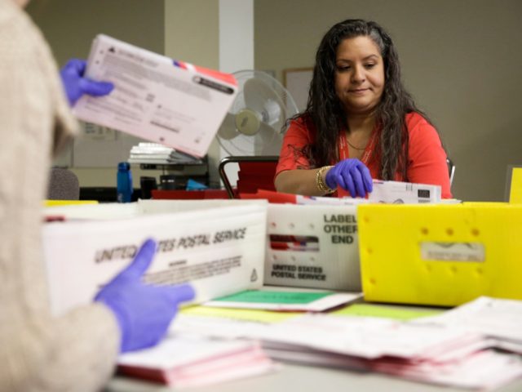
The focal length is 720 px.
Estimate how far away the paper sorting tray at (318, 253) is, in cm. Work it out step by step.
Endpoints: (265, 248), (358, 248)
Physical span ≈ 17.3 cm
Span in the image = 358 − 265 = 93 px
Depth = focal length × physical span ÷ span in the image = 720 × 17.3 ÷ 93 = 133.9 cm
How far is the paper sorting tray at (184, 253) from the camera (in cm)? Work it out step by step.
Endpoints: (45, 260), (266, 243)
Physical span ≈ 35.3 cm
Span in the image = √((266 − 45)² + (260 − 243)²) = 222 px
Depth = focal length × physical span ÷ span in the image = 720 × 35.3 ÷ 222 = 114.5 cm
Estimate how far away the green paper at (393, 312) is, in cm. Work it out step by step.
Endpoints: (340, 308), (433, 315)
Physical span ≈ 14.8 cm
Span in the image = √((433 − 340)² + (315 − 308)²) = 93 px
Depth = focal length × physical span ÷ span in the image = 720 × 14.8 ÷ 93 = 114.6 cm
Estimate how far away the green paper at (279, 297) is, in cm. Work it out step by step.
Endpoints: (211, 302), (332, 293)
Physical span ≈ 21.1 cm
Span in the image = √((332 − 211)² + (302 − 293)²) = 121 px
Depth = focal length × physical span ÷ span in the image = 720 × 21.1 ÷ 121 = 125.6 cm
